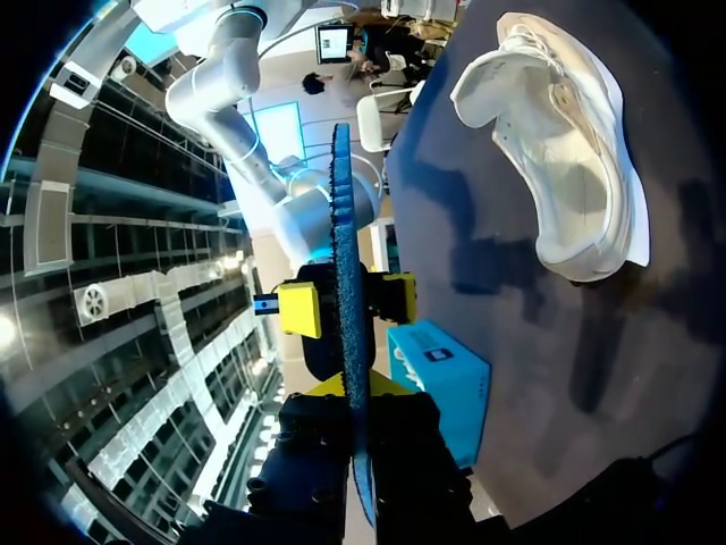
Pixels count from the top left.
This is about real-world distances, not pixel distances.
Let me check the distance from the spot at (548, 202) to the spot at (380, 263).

67.5in

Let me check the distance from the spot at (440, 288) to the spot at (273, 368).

291.0in

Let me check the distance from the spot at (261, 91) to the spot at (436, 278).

99.2in

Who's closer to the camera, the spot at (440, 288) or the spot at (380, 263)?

the spot at (440, 288)

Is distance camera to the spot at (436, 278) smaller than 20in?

no

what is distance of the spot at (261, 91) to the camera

68.6in

